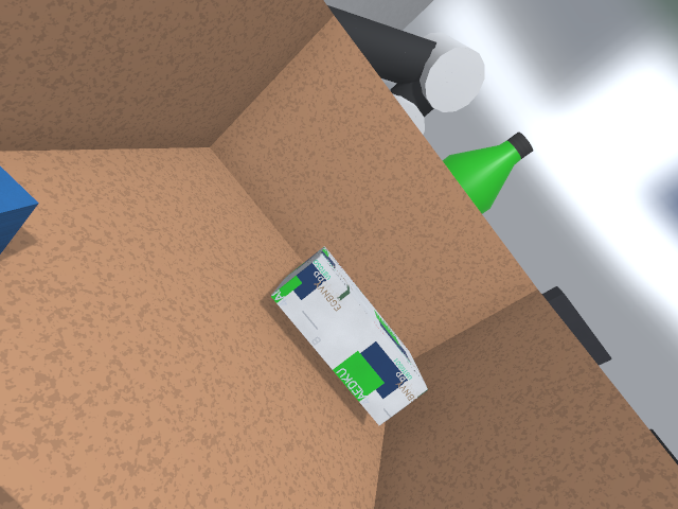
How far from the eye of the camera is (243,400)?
0.272 m

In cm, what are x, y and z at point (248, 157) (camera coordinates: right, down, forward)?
(-11.6, -12.4, 46.1)

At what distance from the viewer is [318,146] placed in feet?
1.436

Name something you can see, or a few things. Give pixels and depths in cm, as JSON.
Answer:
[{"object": "box", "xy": [350, 335], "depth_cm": 33.8}]

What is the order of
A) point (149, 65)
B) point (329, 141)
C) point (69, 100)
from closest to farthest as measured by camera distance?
point (69, 100) < point (149, 65) < point (329, 141)

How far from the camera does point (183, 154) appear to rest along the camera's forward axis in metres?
0.409

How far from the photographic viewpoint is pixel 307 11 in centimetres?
34.9

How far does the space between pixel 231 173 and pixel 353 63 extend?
0.203 meters

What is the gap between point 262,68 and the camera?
0.384 metres

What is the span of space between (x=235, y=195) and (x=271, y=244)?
0.248 feet

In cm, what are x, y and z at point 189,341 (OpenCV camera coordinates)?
(-11.0, 6.4, 26.5)

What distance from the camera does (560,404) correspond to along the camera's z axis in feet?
0.903

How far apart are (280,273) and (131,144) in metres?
0.196

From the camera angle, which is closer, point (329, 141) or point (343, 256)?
point (329, 141)

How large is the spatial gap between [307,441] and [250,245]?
0.211 metres

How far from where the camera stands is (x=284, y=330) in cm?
36.4

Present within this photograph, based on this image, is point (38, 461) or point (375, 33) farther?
point (375, 33)

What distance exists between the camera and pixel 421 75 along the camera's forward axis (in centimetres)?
56.9
